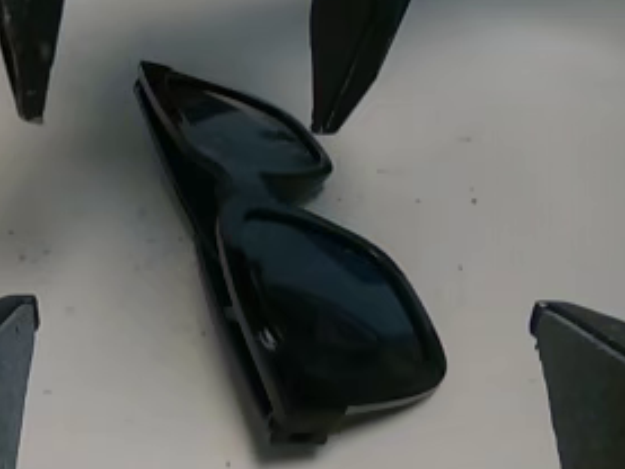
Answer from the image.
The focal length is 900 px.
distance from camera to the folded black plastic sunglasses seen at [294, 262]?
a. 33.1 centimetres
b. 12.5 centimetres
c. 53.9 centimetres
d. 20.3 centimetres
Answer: d.
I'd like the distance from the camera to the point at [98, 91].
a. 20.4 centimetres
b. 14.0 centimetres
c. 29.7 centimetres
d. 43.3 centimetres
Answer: c.
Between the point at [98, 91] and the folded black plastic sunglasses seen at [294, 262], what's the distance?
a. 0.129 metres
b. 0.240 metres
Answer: a.
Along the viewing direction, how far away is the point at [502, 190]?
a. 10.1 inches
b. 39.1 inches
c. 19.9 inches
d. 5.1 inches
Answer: a.
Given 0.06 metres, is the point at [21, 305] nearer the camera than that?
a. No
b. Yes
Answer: a.
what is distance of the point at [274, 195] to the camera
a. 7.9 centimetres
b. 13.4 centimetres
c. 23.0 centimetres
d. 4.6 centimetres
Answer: c.
